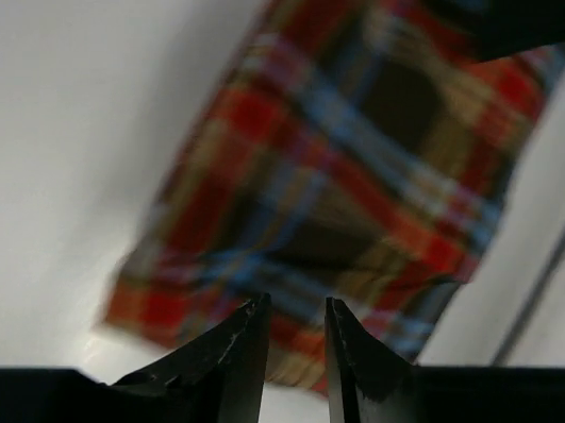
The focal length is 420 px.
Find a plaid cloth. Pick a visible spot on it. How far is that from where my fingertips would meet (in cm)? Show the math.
Where the fingertips would meet: at (294, 305), depth: about 14.9 cm
Plaid cloth: at (344, 169), depth: about 22.0 cm
Forward = object depth - fingertip depth = 22.0 - 14.9 = 7.1 cm
Right of the fingertips: about 2.3 cm
Down from the fingertips: about -6.4 cm
Distance = sqrt(forward^2 + right^2 + down^2) = sqrt(7.1^2 + 2.3^2 + (-6.4)^2) = 9.8 cm
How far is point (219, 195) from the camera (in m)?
0.207
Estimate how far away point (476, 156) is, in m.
0.241
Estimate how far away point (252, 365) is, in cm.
11.8
